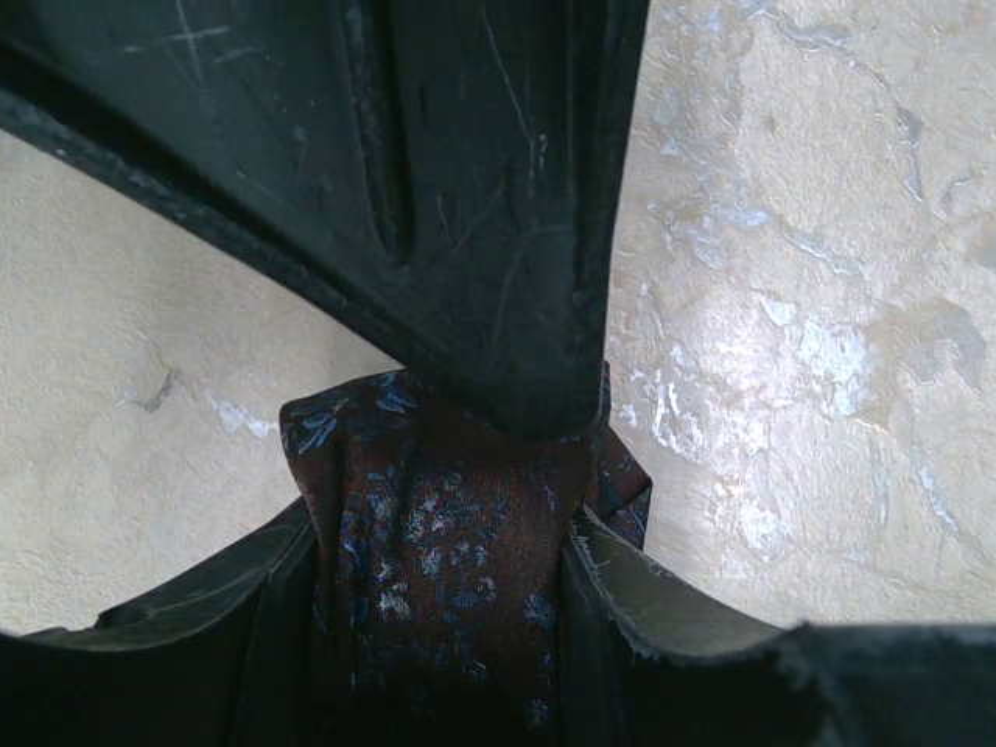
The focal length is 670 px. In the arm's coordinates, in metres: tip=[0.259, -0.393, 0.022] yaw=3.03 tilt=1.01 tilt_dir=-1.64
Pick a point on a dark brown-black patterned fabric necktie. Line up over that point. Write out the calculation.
Dark brown-black patterned fabric necktie: at (442, 501)
Where the gripper would land: (456, 487)
Error right in the picture ~ 0.005 m, after correcting for the viewing angle (in raw pixels, the point is left of the landing spot)
Error up in the picture ~ -0.002 m
Picture right, in the arm's axes = (cos(yaw), sin(yaw)) = (cos(3.03), sin(3.03)) = (-0.994, 0.111)
Picture up, in the arm's axes = (-sin(yaw), cos(yaw)) = (-0.111, -0.994)
Move = error right * picture right + error up * picture up = 0.005 * (-0.994, 0.111) + (-0.002) * (-0.111, -0.994) = (-0.005, 0.003) m
New position = tip + move = (0.259, -0.393) + (-0.005, 0.003) = (0.254, -0.390) m
Distance to move = sqrt((-0.005)**2 + 0.003**2) = 0.006 m
Lined up to begin with (within 0.02 m)? 0.006 < 0.02, so yes
